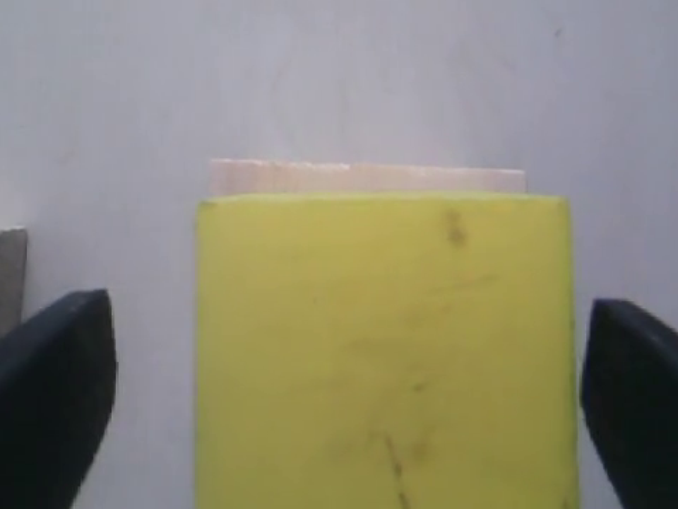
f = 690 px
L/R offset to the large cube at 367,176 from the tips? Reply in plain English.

Maybe 0.3 cm right.

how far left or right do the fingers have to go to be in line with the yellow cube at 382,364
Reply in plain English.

That's 0.3 cm right.

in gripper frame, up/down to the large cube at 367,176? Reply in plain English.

That's 0.7 cm up, gripper frame.

